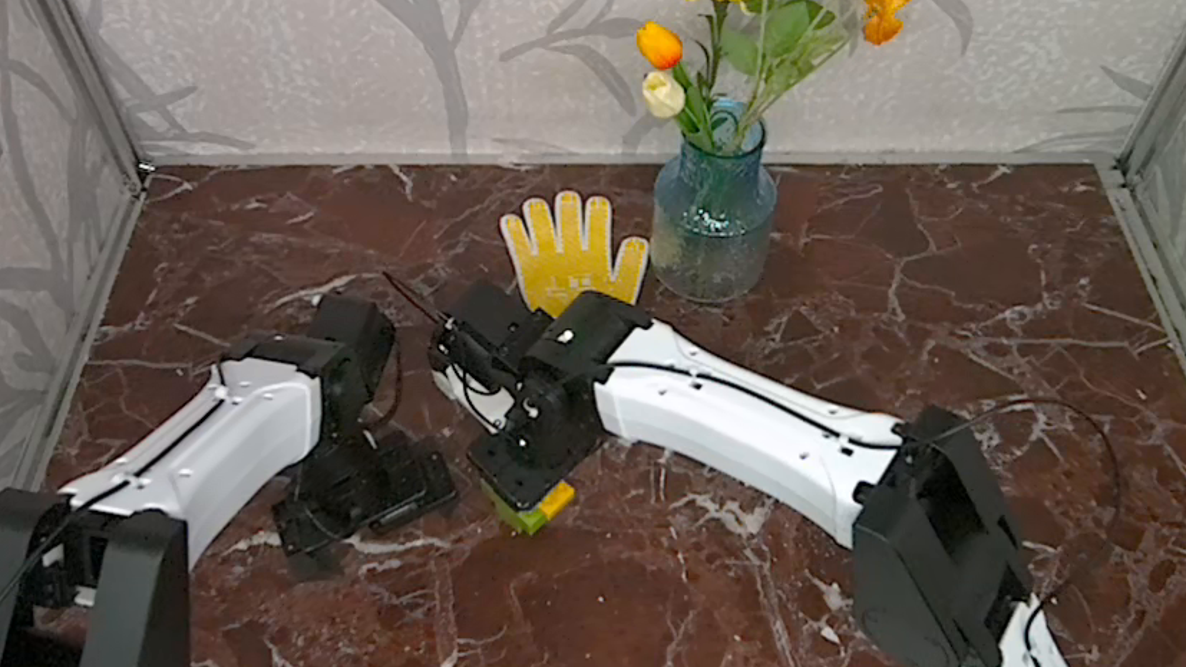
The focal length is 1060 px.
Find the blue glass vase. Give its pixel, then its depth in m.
(716, 198), 1.056 m
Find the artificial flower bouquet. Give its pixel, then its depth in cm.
(762, 43), 96.8 cm
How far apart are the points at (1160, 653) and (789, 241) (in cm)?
51.5
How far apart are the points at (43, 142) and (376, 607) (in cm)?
60.8
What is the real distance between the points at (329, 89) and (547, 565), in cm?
59.8
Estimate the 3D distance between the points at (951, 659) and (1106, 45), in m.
0.838
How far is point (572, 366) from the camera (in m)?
0.651
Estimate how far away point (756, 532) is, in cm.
94.3
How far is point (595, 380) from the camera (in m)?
0.642
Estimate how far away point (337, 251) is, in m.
1.157
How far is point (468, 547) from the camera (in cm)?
93.7
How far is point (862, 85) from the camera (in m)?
1.206
